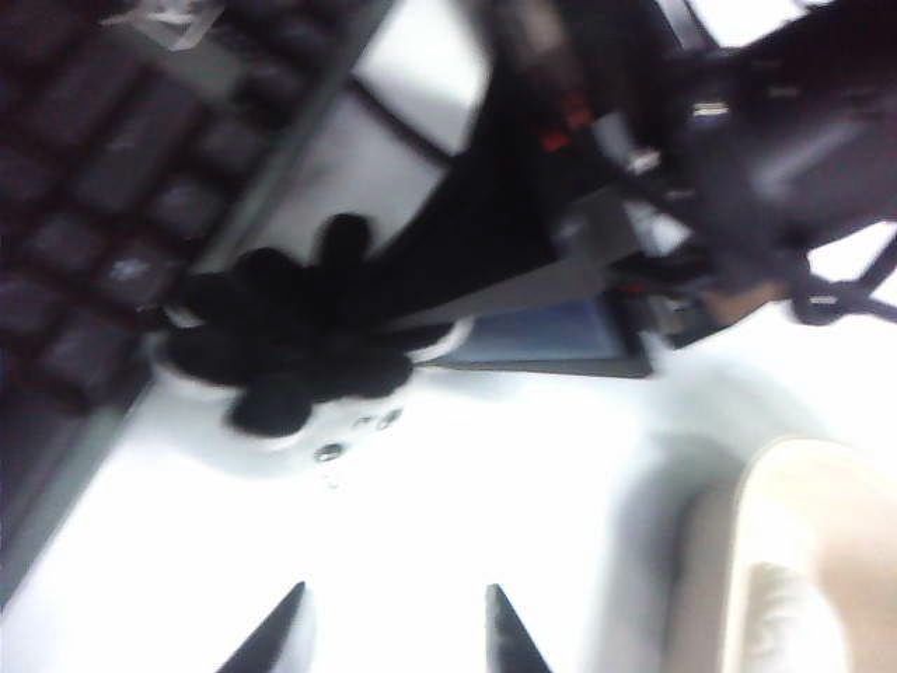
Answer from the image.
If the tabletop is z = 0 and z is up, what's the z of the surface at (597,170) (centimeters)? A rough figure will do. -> approximately 13 cm
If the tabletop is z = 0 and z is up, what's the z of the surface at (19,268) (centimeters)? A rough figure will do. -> approximately 4 cm
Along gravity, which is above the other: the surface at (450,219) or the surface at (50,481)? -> the surface at (450,219)
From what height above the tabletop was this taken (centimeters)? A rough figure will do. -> approximately 22 cm
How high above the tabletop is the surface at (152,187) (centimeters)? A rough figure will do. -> approximately 4 cm
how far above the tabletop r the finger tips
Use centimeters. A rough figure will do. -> approximately 12 cm
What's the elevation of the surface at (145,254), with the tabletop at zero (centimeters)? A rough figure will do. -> approximately 4 cm
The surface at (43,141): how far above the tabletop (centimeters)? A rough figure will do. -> approximately 4 cm
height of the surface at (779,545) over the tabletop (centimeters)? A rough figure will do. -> approximately 0 cm
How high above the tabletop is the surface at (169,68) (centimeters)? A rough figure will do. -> approximately 4 cm
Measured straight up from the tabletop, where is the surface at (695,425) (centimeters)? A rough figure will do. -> approximately 0 cm
